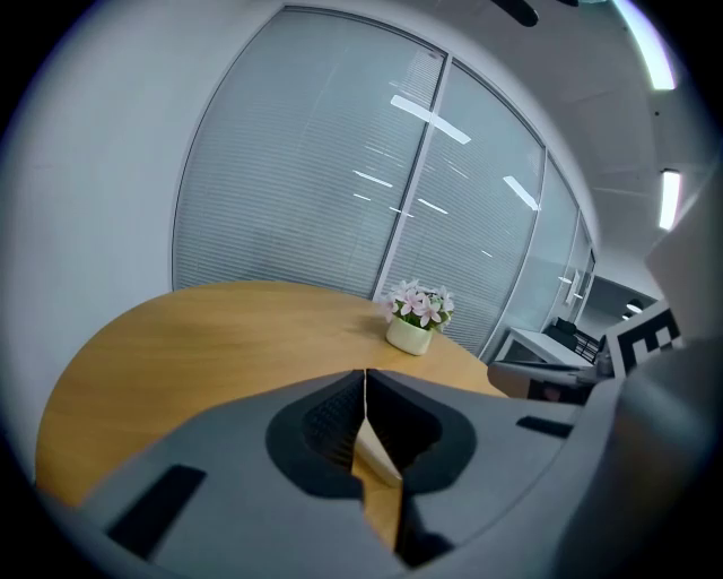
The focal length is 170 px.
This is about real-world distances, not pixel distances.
Pixel 331,152 is how far from pixel 440,224? About 0.606m, straight-line.
Point to the flower pot. 418,318
In this picture, how far from the camera is pixel 259,262? The camera is 0.672m from pixel 259,262.
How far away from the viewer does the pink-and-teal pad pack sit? I don't see the pink-and-teal pad pack anywhere in the frame.
